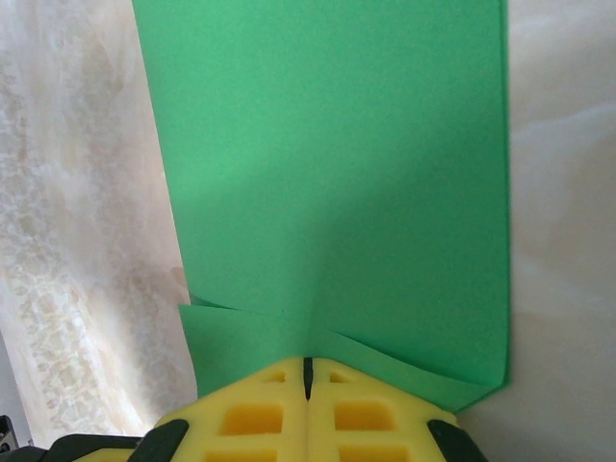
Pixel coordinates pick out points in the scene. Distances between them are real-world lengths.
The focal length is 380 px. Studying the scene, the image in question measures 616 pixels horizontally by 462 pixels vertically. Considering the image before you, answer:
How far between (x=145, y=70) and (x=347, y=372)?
10.7 cm

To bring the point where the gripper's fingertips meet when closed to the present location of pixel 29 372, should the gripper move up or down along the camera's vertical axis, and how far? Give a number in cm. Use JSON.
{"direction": "down", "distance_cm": 11.2}

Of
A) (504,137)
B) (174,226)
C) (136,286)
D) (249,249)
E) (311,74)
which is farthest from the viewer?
(136,286)

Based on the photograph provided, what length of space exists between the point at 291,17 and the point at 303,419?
7.7 cm

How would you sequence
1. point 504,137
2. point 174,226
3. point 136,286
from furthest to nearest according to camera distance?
point 136,286
point 174,226
point 504,137

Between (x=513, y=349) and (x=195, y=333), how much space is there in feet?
0.326

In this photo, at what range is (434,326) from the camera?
70 millimetres

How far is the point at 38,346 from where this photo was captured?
0.335m

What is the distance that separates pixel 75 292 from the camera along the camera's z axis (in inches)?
8.70

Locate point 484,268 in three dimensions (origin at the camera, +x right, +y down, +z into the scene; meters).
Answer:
(0.029, 0.005, 0.062)

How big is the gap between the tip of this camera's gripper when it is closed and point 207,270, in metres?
0.047

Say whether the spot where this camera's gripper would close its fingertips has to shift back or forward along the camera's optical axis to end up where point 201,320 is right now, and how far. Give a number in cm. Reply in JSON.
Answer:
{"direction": "forward", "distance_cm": 3.1}

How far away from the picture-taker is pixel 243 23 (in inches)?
3.38

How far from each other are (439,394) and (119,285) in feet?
0.489

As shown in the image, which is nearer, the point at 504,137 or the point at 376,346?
the point at 504,137

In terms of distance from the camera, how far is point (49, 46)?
0.165 meters

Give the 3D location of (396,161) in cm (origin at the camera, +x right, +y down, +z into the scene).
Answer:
(1.6, -1.3, 6.8)

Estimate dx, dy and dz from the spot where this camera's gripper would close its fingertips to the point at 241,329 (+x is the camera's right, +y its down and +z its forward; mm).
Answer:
(-20, -7, 18)

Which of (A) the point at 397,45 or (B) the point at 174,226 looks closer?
(A) the point at 397,45

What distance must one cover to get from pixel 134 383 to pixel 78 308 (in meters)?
0.069

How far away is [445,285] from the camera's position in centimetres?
6.7

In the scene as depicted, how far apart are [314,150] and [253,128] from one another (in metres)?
0.020

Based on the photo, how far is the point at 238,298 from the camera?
0.110 meters

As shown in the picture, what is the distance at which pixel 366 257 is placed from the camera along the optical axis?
78mm

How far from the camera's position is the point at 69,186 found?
0.614 ft

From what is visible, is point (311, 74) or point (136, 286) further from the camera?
point (136, 286)

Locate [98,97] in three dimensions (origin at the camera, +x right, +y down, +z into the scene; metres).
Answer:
(-0.080, -0.053, 0.144)
